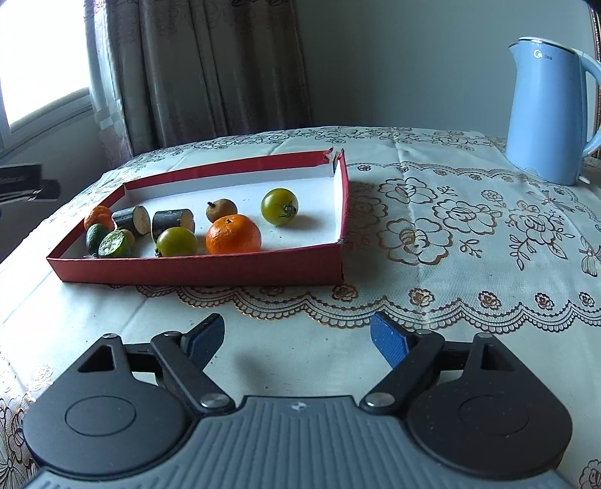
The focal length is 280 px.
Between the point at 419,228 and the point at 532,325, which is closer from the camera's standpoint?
the point at 532,325

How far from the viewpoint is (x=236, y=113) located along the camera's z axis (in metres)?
0.93

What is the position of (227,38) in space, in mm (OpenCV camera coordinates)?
(-247, -746, 767)

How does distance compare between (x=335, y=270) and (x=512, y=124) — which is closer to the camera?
(x=335, y=270)

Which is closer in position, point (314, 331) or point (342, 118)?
point (314, 331)

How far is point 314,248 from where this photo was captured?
6.87 inches

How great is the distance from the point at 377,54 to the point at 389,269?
3.568ft

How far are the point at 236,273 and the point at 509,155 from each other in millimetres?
474

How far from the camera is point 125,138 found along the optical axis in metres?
0.68

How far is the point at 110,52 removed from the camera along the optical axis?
0.52 m

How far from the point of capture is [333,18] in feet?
2.94

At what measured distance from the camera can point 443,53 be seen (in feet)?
2.44

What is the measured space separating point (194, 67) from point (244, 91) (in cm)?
22.8

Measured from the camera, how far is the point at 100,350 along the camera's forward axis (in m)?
0.07

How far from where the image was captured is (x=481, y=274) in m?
0.18

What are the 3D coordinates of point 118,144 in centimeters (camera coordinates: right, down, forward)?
(-55.9, -32.7, 70.1)

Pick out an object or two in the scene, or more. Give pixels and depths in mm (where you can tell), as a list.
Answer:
- brown fruit (221, 210)
- lace tablecloth (469, 245)
- light blue kettle (545, 112)
- red box (202, 266): 189 mm

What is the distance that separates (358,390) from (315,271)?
83 millimetres
